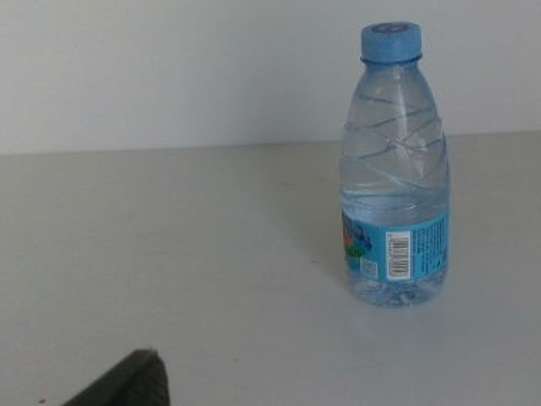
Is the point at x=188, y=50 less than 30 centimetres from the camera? No
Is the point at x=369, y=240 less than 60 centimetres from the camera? Yes
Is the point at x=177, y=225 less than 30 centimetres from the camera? No
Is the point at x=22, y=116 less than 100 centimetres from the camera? Yes
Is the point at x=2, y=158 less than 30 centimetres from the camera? No
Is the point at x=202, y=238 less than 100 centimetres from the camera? Yes
